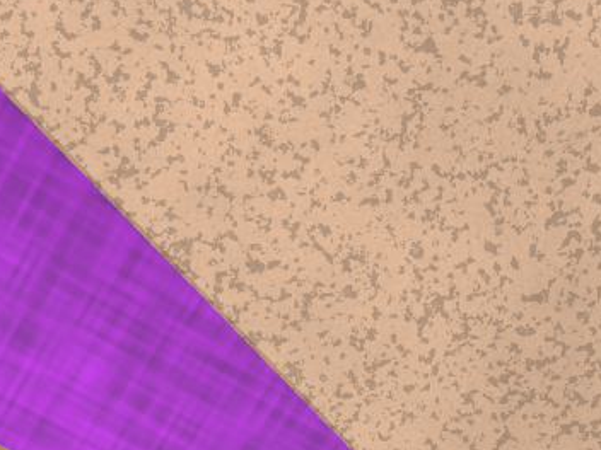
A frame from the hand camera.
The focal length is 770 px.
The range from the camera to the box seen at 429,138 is 12 centimeters.
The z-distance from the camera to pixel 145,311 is 16 centimeters.
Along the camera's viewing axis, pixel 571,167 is 13 centimeters out.
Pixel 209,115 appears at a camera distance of 11 centimeters.
